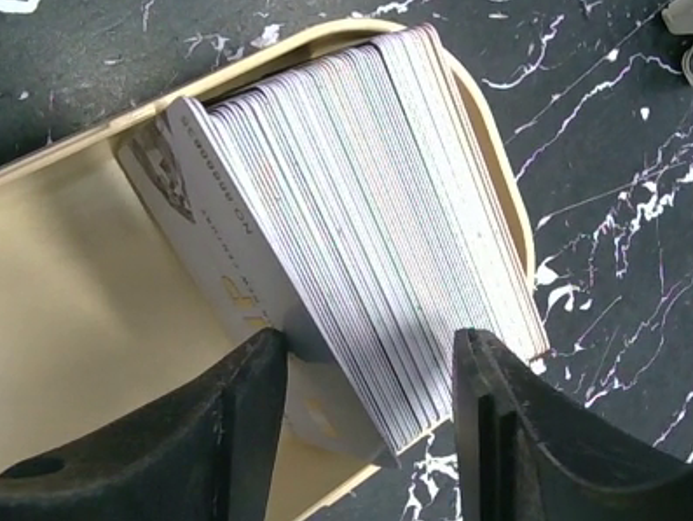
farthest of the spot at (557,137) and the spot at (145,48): The spot at (557,137).
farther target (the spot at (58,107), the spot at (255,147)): The spot at (58,107).
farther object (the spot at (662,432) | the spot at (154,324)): The spot at (662,432).
